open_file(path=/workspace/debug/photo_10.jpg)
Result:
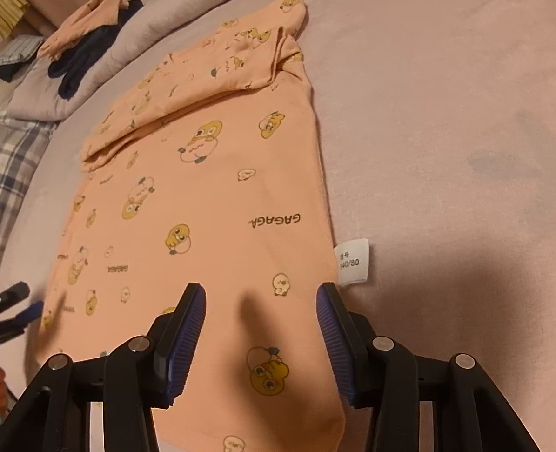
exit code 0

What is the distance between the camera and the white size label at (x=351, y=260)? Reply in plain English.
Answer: Relative to the camera, the white size label at (x=351, y=260) sits at a depth of 0.128 meters.
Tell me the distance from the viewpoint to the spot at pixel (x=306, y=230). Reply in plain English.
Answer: Looking through the camera, the spot at pixel (x=306, y=230) is about 0.143 meters away.
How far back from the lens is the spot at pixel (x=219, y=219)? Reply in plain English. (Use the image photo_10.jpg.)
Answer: The range from the camera to the spot at pixel (x=219, y=219) is 0.173 meters.
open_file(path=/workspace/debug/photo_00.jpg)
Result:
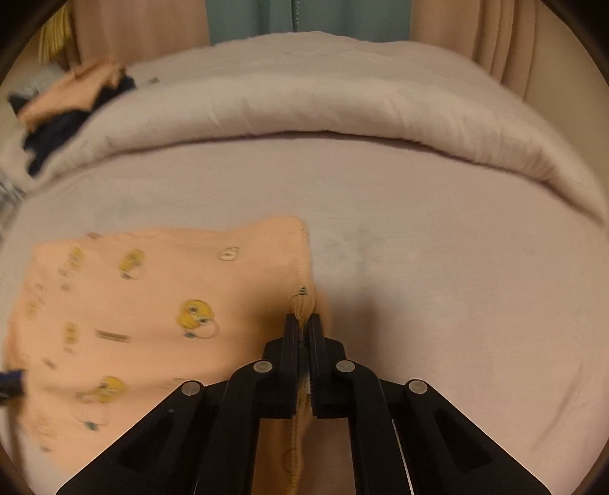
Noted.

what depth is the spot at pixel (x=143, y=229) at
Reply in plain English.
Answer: The estimated depth of the spot at pixel (x=143, y=229) from the camera is 0.163 meters.
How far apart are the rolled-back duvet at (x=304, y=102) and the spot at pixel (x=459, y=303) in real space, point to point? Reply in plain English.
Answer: A straight line from the rolled-back duvet at (x=304, y=102) to the spot at pixel (x=459, y=303) would be 0.211 meters long.
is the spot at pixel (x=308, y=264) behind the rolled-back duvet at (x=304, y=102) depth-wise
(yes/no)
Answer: no
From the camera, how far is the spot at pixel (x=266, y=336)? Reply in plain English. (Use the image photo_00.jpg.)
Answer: The z-distance from the camera to the spot at pixel (x=266, y=336) is 0.115 meters.
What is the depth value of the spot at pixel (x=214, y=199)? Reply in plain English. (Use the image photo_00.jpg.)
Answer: The spot at pixel (x=214, y=199) has a depth from the camera of 0.189 meters.
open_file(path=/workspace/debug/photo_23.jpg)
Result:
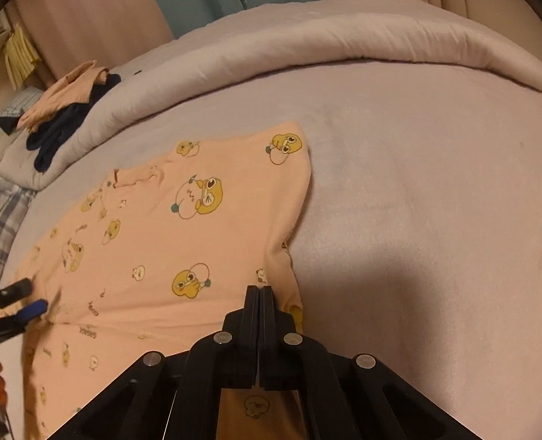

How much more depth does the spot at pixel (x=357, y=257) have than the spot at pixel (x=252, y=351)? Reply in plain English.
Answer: Along the depth axis, the spot at pixel (x=357, y=257) lies beyond the spot at pixel (x=252, y=351) by 0.051 meters.
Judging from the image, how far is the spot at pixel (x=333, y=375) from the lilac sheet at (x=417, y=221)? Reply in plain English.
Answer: The lilac sheet at (x=417, y=221) lies at a distance from the spot at pixel (x=333, y=375) of about 0.105 meters.
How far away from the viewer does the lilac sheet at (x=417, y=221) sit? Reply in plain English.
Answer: From where the picture was taken, the lilac sheet at (x=417, y=221) is about 0.118 meters away.
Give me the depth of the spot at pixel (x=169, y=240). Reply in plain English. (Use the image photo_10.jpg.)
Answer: Measured from the camera, the spot at pixel (x=169, y=240) is 0.187 meters away.
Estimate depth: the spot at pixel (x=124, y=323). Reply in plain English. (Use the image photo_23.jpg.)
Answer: The spot at pixel (x=124, y=323) has a depth from the camera of 0.125 meters.
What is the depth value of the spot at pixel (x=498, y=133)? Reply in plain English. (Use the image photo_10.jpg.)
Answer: The depth at the spot at pixel (x=498, y=133) is 0.110 meters.
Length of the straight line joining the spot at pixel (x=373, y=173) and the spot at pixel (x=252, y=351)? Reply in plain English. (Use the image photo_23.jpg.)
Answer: In the real scene, the spot at pixel (x=373, y=173) and the spot at pixel (x=252, y=351) are separated by 0.136 meters, point to point.
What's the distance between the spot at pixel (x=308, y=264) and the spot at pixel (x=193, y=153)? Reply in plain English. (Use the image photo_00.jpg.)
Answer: The estimated distance from the spot at pixel (x=193, y=153) to the spot at pixel (x=308, y=264) is 0.203 meters.
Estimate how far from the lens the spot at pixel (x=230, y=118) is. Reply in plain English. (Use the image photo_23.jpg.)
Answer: The z-distance from the camera to the spot at pixel (x=230, y=118) is 0.247 meters.
